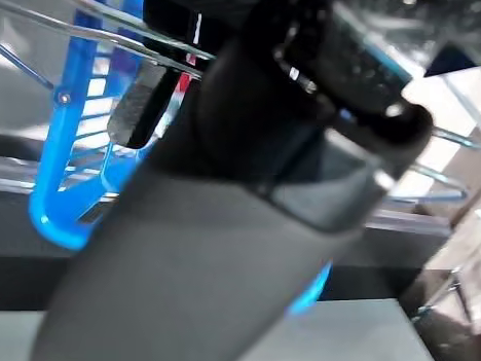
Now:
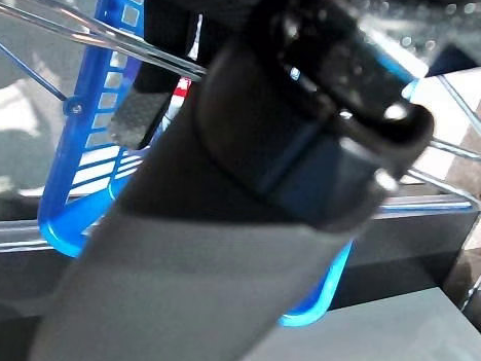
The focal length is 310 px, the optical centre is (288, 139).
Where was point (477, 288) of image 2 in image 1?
[429, 306]
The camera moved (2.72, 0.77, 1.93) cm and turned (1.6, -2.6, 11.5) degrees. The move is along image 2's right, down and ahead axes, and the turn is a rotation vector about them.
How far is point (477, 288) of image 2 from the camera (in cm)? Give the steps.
Match in image 1: (429, 306)
Lens distortion: small
Corrected for the turn = (429, 306) rotated by (-1.6, 2.6, -11.5) degrees = (481, 287)
Parallax in x = 481 - 477 = 4 px, too small to triangulate
Estimated depth ~ 97.7 cm
